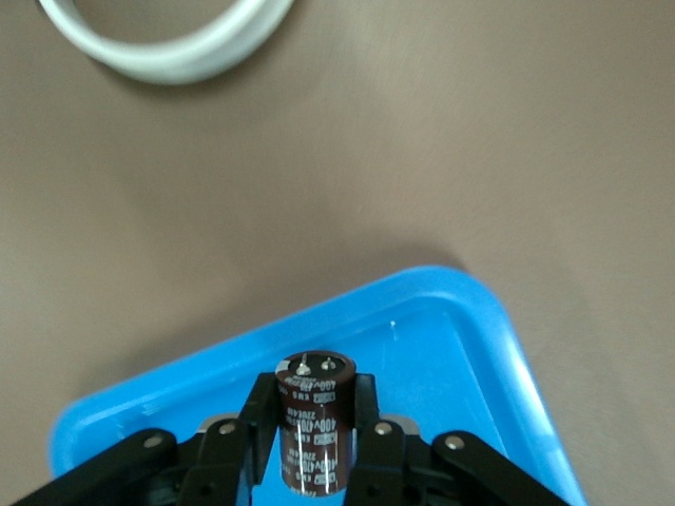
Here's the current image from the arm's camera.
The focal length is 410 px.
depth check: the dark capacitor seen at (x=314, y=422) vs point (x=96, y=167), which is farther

point (x=96, y=167)

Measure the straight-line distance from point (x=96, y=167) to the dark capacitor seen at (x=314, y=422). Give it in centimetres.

roughly 21.1cm

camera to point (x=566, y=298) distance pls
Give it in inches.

roughly 8.0in

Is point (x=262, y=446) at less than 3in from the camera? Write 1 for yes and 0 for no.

0

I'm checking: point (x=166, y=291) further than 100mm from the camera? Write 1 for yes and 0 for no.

1

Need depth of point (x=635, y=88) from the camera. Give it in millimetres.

roughly 193mm

